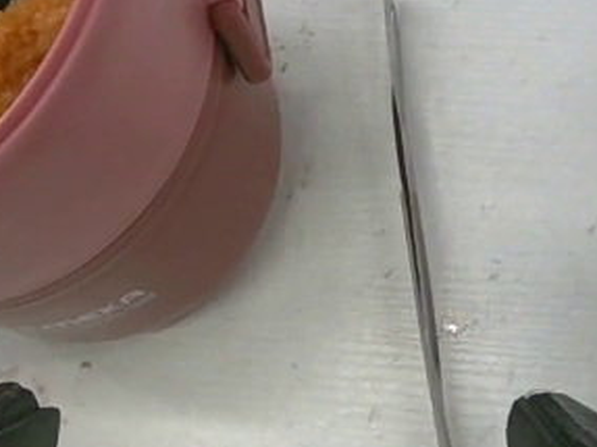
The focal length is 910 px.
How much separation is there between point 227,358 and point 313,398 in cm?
3.5

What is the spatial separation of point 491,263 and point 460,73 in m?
0.073

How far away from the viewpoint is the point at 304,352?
323 mm

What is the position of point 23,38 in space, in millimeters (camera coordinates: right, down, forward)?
(-71, -48, 239)

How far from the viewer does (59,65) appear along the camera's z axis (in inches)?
7.34

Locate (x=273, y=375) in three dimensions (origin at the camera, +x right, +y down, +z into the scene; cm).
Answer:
(-0.9, 5.5, 32.4)

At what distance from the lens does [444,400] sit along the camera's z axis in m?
0.306

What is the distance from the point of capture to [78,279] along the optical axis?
24.8 centimetres

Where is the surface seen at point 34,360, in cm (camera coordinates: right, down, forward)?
(-10.3, 5.4, 34.8)

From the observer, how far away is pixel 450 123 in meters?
0.334

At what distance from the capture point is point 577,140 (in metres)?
0.321

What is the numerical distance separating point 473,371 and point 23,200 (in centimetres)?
17.0

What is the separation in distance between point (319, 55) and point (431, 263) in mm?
94

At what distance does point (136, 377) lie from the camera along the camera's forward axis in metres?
0.336

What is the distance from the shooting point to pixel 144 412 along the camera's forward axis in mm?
332

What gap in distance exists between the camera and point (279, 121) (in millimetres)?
322

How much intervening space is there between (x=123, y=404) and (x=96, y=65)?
17.4 cm

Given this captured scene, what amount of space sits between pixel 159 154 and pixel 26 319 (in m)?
0.070
